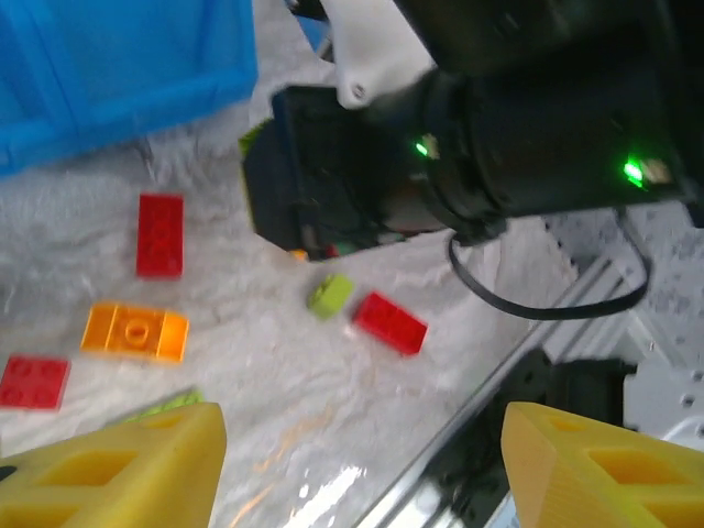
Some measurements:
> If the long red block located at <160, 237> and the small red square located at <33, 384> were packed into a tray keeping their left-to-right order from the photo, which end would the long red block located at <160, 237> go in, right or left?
right
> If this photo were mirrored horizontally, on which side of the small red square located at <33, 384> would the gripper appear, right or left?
left
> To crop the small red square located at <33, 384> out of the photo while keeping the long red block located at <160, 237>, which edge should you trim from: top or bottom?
bottom
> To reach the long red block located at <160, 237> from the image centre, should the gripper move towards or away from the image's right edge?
away from
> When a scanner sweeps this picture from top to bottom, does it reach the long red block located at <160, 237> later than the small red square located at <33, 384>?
no
